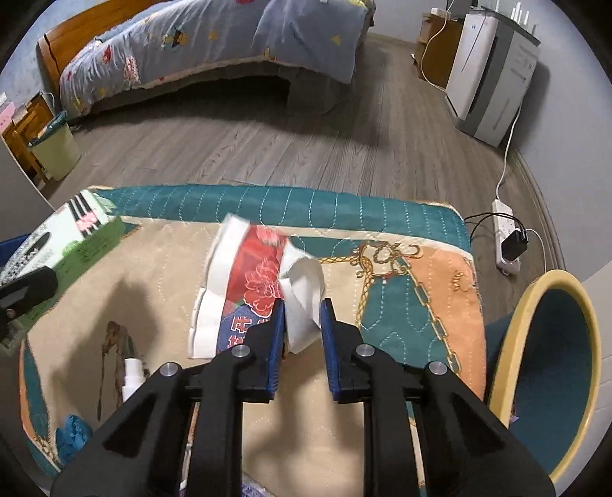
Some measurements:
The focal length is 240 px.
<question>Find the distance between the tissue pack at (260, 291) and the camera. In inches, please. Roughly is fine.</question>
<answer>Its depth is about 5 in.</answer>
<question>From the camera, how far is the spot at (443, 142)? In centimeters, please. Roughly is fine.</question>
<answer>67 cm.</answer>
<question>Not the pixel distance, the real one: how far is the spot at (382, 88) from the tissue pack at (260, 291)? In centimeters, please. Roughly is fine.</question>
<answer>I get 116 cm.</answer>
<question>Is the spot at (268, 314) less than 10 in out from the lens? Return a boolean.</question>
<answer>True</answer>
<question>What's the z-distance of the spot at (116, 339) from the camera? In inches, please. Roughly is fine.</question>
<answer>6 in from the camera.</answer>
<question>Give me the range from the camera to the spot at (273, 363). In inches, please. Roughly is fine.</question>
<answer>I'd say 3 in.</answer>
